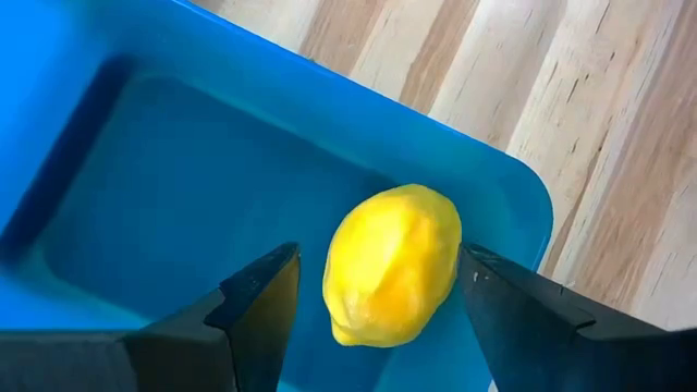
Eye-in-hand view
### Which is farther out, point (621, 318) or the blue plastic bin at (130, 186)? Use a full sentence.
Of the pair point (621, 318) and the blue plastic bin at (130, 186), the one farther out is the blue plastic bin at (130, 186).

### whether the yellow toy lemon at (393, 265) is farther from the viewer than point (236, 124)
No.

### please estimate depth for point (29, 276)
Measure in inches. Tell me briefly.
The depth of point (29, 276) is 6.0 inches.

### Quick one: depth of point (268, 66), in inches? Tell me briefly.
Point (268, 66) has a depth from the camera of 5.0 inches.

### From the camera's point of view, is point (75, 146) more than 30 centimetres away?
No.

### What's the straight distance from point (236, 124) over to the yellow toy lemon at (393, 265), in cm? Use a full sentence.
The estimated distance from the yellow toy lemon at (393, 265) to point (236, 124) is 9.9 centimetres.

